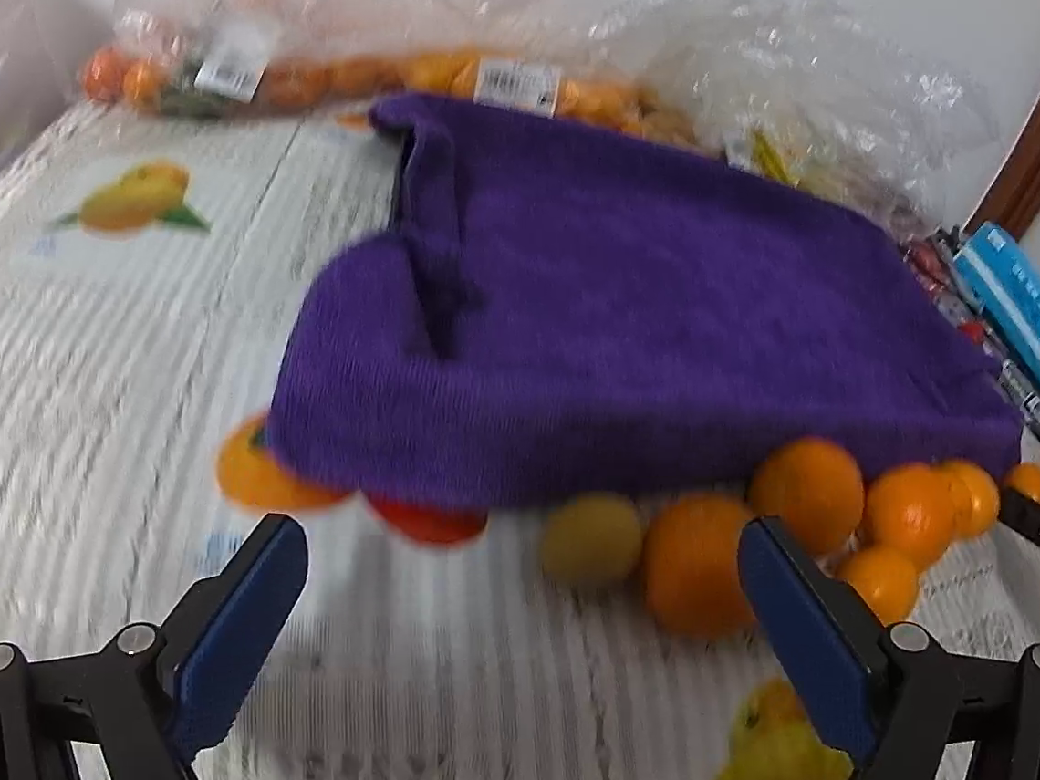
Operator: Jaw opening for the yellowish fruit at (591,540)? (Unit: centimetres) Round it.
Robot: 3cm.
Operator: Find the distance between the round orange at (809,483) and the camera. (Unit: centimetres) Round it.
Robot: 16cm.
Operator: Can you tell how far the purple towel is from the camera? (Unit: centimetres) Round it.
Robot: 23cm.
